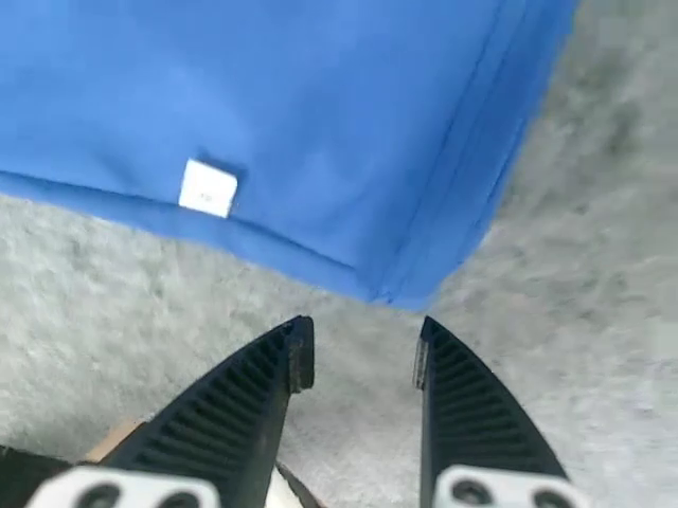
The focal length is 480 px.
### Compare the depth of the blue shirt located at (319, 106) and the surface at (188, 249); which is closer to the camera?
The blue shirt located at (319, 106)

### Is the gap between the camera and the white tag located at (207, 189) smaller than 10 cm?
No

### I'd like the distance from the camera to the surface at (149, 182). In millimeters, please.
About 157 mm

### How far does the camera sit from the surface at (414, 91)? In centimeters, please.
About 13.3 cm

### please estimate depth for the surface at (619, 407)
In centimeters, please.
About 19.4 cm

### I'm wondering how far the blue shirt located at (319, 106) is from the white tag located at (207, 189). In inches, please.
About 1.9 in

